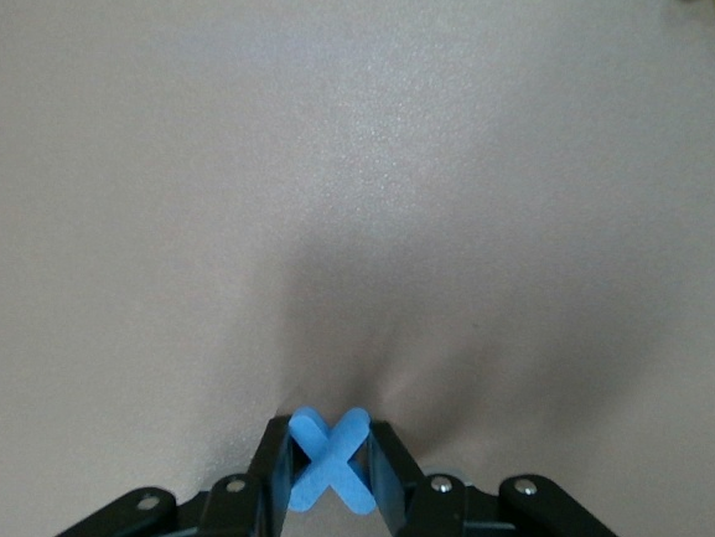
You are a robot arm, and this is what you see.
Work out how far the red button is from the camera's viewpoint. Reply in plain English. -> I don't see a red button.
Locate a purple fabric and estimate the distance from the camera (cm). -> I don't see the purple fabric anywhere in the frame.
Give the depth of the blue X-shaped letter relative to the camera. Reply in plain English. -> Maybe 14.8 cm.
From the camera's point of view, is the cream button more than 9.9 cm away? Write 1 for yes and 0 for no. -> This photo doesn't show any cream button.
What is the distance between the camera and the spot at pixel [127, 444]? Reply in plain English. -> It's about 16.1 cm away.
